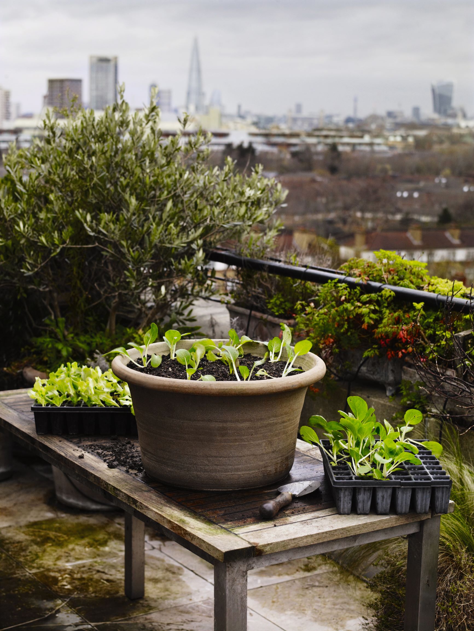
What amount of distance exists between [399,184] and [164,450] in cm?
1085

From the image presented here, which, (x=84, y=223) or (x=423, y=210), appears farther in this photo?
(x=423, y=210)

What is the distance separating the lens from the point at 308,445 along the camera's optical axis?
1.99 meters

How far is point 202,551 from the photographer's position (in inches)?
53.1

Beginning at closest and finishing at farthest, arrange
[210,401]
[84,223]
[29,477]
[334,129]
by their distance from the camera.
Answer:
1. [210,401]
2. [84,223]
3. [29,477]
4. [334,129]

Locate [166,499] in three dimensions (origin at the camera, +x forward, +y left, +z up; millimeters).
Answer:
(1525, 161, -423)

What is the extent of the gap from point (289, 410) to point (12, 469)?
2.68 meters

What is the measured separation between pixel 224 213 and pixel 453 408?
1.56m

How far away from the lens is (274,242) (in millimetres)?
3771

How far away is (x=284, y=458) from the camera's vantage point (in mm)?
1631

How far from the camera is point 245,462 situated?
5.08 feet

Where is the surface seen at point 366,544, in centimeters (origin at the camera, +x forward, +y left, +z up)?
(232, -45, -80)

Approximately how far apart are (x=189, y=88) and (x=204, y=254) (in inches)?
276

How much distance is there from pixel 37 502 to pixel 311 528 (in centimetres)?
243

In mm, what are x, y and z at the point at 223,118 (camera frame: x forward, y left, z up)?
(7609, 150, 2257)

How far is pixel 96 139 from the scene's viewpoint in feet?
11.1

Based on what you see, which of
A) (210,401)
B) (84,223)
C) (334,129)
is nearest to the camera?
(210,401)

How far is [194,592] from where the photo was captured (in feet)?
8.66

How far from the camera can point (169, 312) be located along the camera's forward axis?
381 centimetres

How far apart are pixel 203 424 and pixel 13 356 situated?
2.76m

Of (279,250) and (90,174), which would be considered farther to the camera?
(279,250)

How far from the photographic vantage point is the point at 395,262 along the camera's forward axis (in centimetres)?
293

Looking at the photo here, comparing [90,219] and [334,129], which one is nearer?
[90,219]
